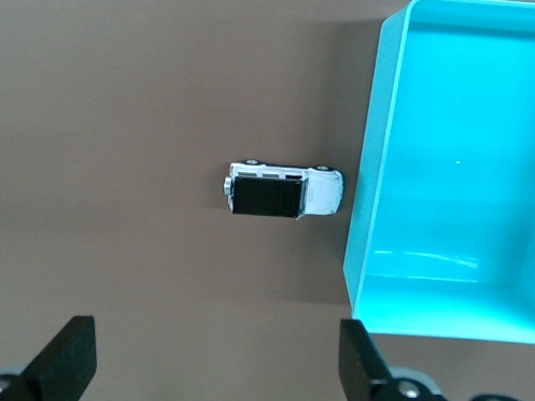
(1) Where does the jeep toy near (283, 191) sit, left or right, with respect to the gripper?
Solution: right
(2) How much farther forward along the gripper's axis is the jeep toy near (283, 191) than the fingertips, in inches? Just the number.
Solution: 10.7
